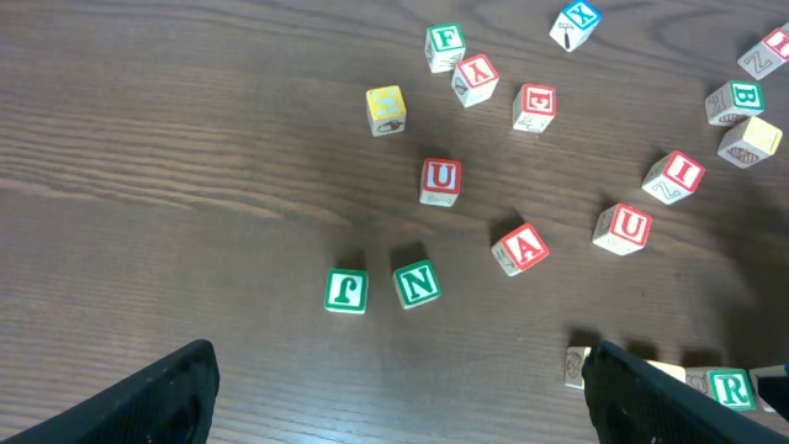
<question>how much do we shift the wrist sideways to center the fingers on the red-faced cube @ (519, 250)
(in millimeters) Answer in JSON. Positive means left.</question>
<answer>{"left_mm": -97}</answer>
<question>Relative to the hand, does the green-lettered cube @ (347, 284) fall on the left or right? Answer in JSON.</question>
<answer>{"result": "left"}</answer>
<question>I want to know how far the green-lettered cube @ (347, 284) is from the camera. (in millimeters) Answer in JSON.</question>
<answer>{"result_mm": 302}</answer>
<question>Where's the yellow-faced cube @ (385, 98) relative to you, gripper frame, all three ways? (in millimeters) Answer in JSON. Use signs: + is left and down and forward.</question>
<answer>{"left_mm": 10, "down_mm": -16, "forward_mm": 291}</answer>
